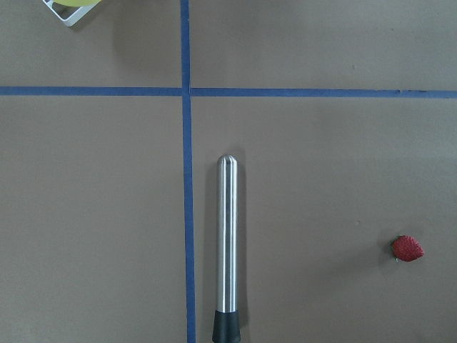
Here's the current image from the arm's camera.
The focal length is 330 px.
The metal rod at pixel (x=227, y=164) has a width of 0.8 inches.
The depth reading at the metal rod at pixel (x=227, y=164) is 14.6 inches.
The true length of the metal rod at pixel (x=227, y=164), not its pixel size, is 6.8 inches.
